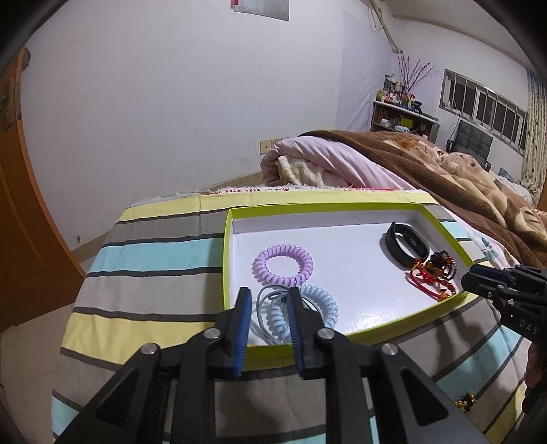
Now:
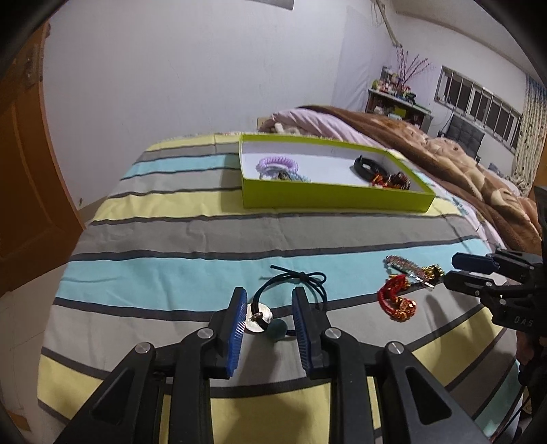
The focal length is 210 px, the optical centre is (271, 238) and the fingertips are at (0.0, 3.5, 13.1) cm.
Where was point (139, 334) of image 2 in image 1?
out of view
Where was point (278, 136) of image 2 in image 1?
[282, 198]
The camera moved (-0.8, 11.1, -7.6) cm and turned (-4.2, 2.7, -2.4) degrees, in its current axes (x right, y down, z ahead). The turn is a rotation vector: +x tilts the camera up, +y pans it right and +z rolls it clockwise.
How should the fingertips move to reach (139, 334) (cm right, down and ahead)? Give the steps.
Same point in image 1: out of view, so can't triangulate
Depth ≈ 11.2 cm
Right of the camera ≈ -9.1 cm
Down from the camera ≈ 6.6 cm
Offset = (right, down, depth) - fingertips = (-9.1, 6.6, 11.2) - (0.0, 3.5, 13.1) = (-9.1, 3.1, -1.9) cm
If I closed now, would that point be between the fingertips? no
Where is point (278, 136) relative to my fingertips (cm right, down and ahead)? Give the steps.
Same point in image 1: (282, 198)
Lens distortion: too large to triangulate
Depth ≈ 31.0 cm
Right of the camera ≈ 1.1 cm
Down from the camera ≈ -16.5 cm
Offset = (right, down, depth) - fingertips = (1.1, -16.5, 31.0) - (0.0, 3.5, 13.1) = (1.1, -20.0, 17.9) cm
If I closed now, would that point be between the fingertips? no
